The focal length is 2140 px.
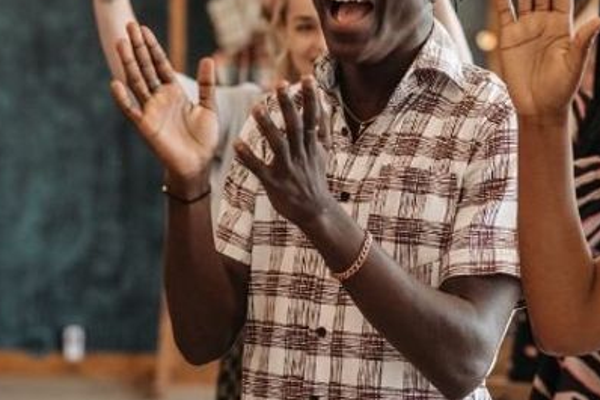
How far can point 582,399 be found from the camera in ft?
11.1

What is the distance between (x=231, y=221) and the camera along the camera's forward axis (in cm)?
256

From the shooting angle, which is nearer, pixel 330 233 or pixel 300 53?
pixel 330 233

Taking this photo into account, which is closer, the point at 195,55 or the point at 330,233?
the point at 330,233

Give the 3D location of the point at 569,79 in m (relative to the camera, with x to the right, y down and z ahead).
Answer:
(0.27, -0.12, 2.18)

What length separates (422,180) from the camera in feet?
7.95

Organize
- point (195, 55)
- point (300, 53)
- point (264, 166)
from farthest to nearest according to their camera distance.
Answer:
1. point (195, 55)
2. point (300, 53)
3. point (264, 166)

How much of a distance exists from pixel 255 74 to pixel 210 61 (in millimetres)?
6928

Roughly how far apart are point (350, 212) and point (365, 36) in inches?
7.9

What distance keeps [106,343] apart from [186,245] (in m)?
8.00

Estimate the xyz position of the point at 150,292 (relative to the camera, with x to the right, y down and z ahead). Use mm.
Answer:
(-720, 441, 10290)

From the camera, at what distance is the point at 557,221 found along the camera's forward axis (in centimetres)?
224

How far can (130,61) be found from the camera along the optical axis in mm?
2498

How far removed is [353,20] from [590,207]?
1.15m

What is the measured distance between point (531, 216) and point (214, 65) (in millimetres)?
548

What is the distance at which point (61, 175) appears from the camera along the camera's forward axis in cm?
1029

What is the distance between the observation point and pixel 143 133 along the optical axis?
7.96ft

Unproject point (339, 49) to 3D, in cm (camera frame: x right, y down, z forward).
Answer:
(5, -17, 246)

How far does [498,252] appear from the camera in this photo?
93.7 inches

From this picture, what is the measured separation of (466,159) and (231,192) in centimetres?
31

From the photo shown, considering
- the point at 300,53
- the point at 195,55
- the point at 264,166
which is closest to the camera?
the point at 264,166

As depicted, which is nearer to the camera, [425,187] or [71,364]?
[425,187]

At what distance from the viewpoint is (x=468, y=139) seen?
8.01 feet
